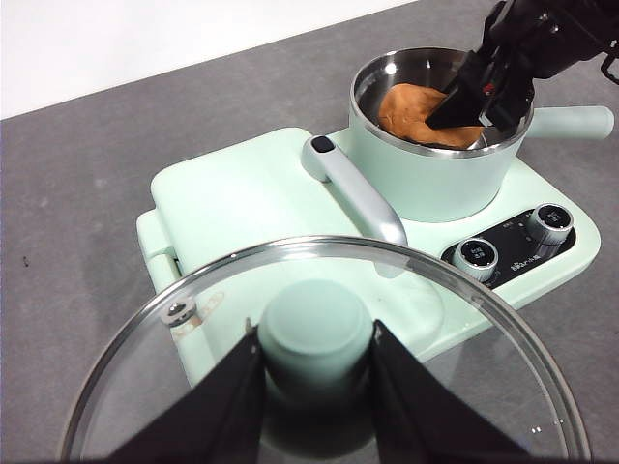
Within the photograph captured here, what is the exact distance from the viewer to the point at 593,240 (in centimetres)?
38.7

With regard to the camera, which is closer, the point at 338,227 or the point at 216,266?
the point at 216,266

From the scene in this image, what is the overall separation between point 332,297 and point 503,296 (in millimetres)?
278

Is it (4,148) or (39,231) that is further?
(4,148)

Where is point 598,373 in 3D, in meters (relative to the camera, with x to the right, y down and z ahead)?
(0.235, 0.118, 0.368)

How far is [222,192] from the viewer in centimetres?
39.1

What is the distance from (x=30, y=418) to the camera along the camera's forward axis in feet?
1.158

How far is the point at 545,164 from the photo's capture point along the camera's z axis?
53.0 cm

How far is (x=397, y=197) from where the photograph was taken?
15.35 inches

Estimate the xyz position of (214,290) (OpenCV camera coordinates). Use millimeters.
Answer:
(-43, 24, 185)

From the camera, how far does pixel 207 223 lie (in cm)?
36.8

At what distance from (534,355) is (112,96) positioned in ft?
2.167

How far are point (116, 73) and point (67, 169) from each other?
0.186 metres

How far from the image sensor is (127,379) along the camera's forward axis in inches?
6.20

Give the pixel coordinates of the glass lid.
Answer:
(465, 386)

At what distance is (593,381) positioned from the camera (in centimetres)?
36.3

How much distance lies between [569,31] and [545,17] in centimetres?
1.8

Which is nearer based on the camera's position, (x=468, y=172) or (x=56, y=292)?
(x=468, y=172)
